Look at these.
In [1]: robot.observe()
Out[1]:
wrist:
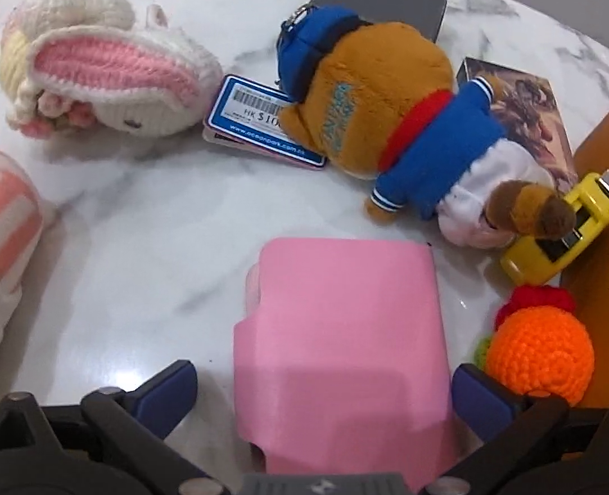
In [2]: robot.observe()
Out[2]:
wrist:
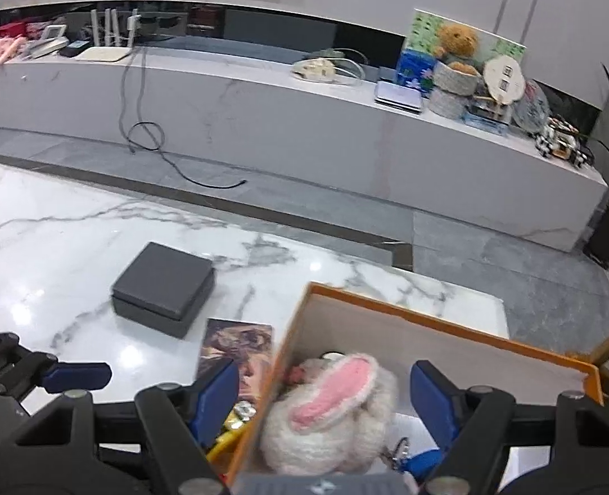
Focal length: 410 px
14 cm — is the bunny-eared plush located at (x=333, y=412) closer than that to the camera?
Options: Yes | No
No
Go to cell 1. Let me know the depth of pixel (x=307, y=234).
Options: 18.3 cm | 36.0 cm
18.3 cm
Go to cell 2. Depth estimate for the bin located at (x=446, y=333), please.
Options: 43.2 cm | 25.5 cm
25.5 cm
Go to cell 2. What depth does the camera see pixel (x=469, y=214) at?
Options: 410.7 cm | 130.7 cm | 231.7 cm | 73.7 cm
130.7 cm
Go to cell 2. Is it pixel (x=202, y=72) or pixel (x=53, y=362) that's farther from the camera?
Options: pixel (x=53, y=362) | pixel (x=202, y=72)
pixel (x=202, y=72)
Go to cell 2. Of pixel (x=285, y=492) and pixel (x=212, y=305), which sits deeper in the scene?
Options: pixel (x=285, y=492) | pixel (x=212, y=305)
pixel (x=212, y=305)
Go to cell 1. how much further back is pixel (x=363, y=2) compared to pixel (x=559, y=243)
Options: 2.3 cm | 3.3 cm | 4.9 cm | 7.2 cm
7.2 cm
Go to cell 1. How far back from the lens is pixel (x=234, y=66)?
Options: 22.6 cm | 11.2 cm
22.6 cm
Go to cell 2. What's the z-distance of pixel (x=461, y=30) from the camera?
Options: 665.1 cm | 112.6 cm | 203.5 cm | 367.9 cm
112.6 cm
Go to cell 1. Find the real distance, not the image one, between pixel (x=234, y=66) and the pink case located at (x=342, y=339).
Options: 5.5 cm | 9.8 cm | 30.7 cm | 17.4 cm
17.4 cm
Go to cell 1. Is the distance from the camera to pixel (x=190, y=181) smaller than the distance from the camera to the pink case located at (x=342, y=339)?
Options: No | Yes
No
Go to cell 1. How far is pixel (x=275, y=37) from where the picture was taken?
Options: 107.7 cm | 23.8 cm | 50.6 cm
23.8 cm
